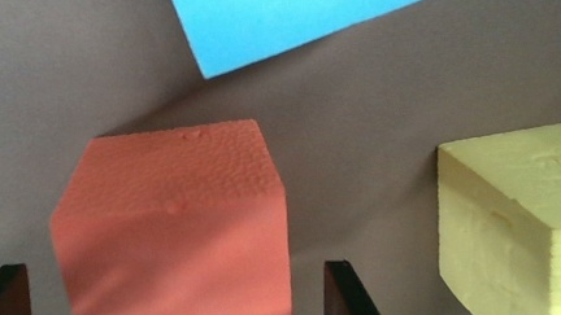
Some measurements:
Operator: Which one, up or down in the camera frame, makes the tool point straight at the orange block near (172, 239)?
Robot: Up
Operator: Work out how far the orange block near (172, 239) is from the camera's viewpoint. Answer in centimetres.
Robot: ~12.1 centimeters
